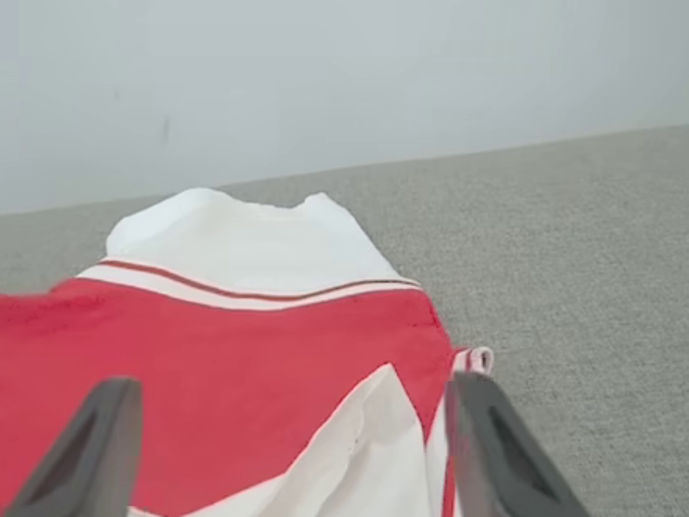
range to the spot at pixel (249, 294): 13.0 in.
depth at the spot at pixel (35, 71): 25.0 in.
farthest of the spot at pixel (594, 277) and the spot at pixel (522, 461): The spot at pixel (594, 277).
farther from camera (the spot at pixel (16, 306) vs the spot at pixel (50, 121)): The spot at pixel (50, 121).
the spot at pixel (686, 64) depth value: 25.1 in.
